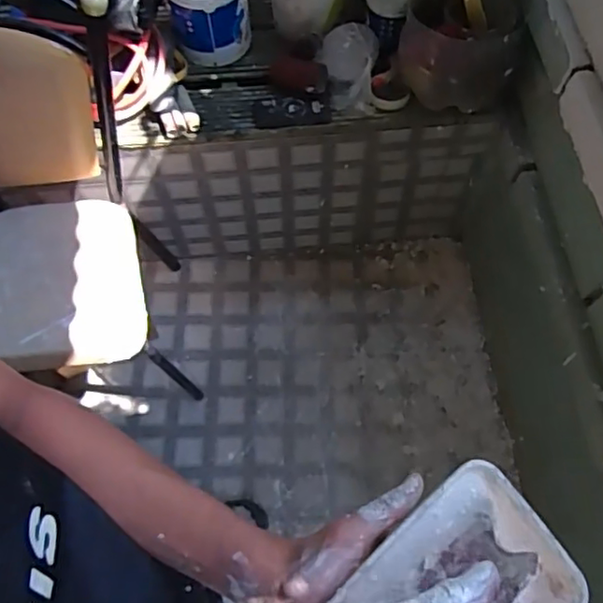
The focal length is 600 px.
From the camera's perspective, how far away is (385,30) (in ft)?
4.141

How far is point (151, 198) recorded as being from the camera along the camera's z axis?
56.10 inches

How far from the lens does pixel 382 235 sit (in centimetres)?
172.8

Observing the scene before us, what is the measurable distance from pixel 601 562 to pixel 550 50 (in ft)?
2.944

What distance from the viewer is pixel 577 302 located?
110.8 centimetres

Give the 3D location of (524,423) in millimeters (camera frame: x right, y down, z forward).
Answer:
(450, 244, 1218)

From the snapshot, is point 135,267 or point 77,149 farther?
point 135,267

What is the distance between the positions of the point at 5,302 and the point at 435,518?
0.971m

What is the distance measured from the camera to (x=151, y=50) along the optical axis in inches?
49.06

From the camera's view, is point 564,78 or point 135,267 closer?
point 564,78

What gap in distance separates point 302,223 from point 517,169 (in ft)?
1.910

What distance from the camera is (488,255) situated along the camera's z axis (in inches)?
65.89

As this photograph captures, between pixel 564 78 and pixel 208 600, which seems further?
pixel 564 78

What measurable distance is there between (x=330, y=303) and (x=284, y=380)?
0.253m

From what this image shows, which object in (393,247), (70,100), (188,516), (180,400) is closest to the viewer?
(188,516)

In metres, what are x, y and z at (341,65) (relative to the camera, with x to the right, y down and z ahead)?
(0.087, -0.511, 1.254)

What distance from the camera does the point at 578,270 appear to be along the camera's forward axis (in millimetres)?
1143

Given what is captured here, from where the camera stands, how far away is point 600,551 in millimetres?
1026

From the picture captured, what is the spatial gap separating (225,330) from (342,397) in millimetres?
367

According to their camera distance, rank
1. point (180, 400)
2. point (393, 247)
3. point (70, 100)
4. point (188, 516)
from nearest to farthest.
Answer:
point (188, 516), point (70, 100), point (180, 400), point (393, 247)

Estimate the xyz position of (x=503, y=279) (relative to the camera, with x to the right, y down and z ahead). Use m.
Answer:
(0.544, -0.060, 1.594)

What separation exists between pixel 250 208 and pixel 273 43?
40.5 cm

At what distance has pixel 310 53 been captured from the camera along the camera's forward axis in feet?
4.084
